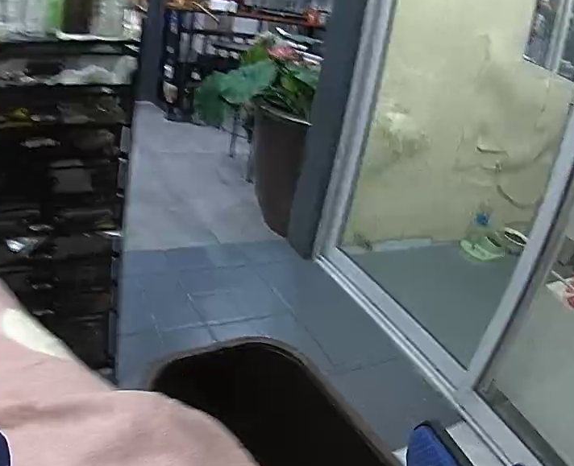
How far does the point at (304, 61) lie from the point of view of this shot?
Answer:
about 2.456 m
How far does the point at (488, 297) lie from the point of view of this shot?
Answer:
about 1.770 m
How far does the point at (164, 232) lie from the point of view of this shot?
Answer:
about 2.104 m
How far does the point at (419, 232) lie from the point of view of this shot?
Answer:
about 2.084 m
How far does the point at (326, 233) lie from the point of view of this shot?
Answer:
about 1.868 m
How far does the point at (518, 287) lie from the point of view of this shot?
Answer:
about 1.145 m
